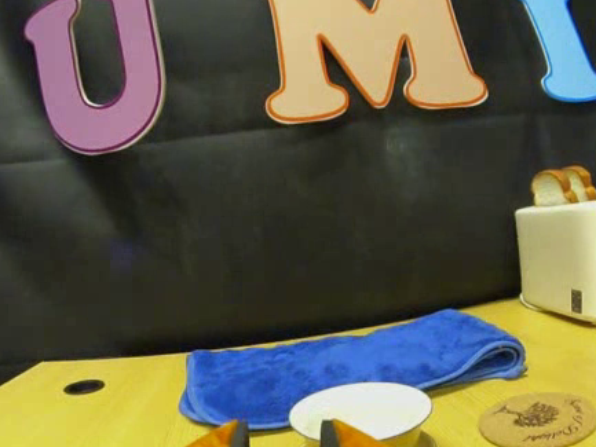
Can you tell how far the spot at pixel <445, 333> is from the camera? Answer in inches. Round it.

17 inches.

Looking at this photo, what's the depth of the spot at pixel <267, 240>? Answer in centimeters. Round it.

60 centimeters.

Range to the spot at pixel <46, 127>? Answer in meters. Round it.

0.57 meters.

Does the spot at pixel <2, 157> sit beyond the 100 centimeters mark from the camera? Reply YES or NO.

NO.

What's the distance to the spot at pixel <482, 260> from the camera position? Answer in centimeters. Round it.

63 centimeters.

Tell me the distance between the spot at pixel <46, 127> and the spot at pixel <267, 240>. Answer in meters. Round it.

0.39 meters.

